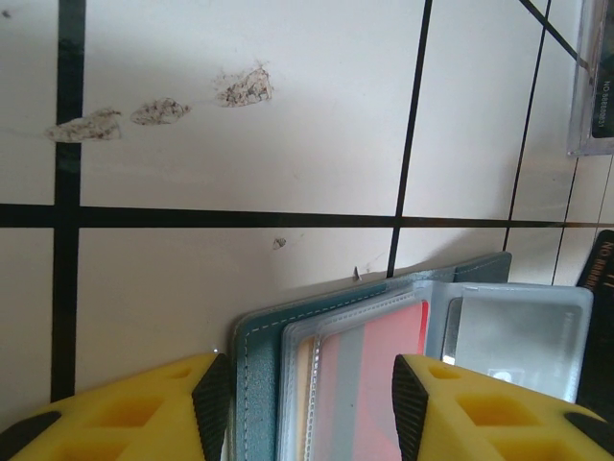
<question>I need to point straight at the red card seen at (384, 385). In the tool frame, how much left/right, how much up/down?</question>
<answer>right: 2.5 centimeters, down: 3.1 centimeters</answer>
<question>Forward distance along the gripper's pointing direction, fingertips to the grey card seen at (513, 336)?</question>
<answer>roughly 3.4 centimeters</answer>
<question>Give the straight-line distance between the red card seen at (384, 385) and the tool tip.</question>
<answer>roughly 4.6 centimeters</answer>
